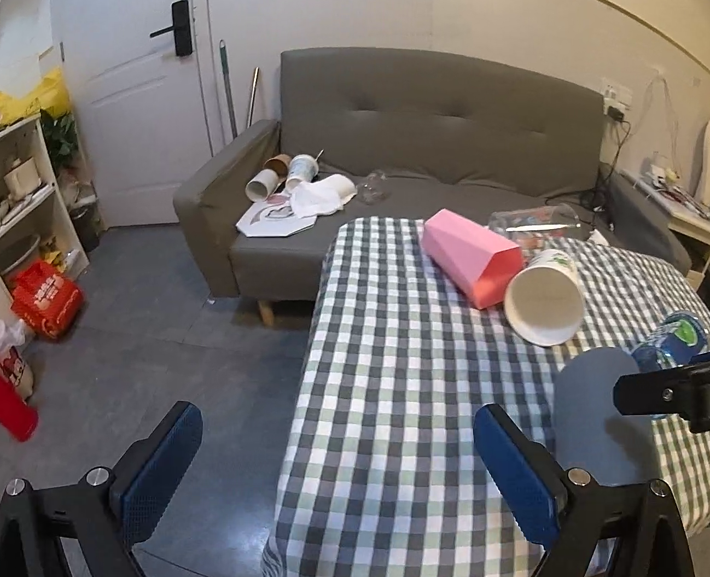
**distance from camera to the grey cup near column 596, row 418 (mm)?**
~146 mm

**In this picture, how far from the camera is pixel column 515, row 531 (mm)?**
~144 mm

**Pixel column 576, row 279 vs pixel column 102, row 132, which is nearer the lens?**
pixel column 576, row 279

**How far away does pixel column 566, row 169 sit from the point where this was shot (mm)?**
~981 mm

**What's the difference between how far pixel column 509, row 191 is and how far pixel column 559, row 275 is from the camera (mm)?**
~813 mm

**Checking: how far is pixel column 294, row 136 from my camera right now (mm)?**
~1055 mm

